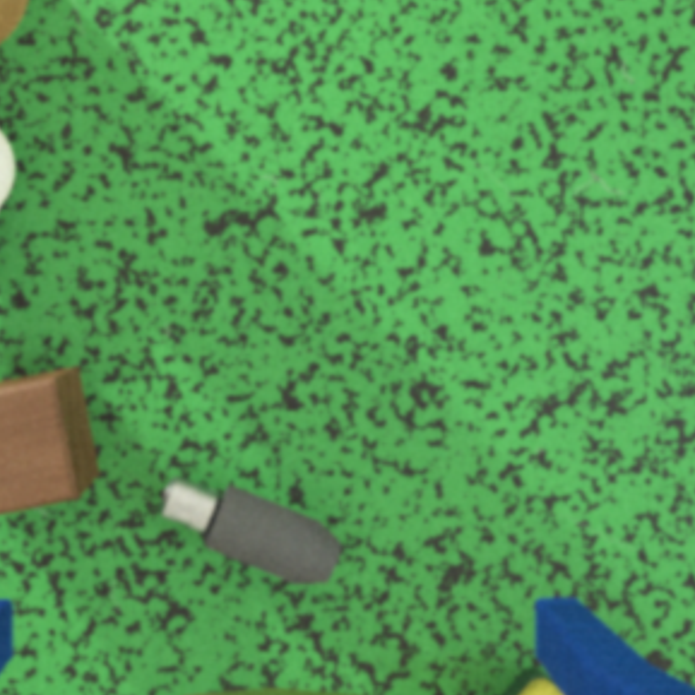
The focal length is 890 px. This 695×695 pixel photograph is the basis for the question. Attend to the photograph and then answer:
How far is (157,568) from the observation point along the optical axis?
9.07 inches

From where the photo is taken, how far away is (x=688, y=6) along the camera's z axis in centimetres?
23.1

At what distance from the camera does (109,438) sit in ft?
0.743

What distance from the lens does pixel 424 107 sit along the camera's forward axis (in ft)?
0.745

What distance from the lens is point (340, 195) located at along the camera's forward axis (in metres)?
0.227

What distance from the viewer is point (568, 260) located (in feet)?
0.767

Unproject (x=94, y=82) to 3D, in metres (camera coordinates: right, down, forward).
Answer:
(-0.065, -0.068, 0.219)

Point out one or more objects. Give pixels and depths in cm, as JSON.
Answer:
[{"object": "cube", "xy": [18, 443], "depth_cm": 19.7}, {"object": "plug", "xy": [256, 530], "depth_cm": 21.6}]

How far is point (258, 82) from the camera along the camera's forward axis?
22.3 cm

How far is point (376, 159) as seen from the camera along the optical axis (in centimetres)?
22.7
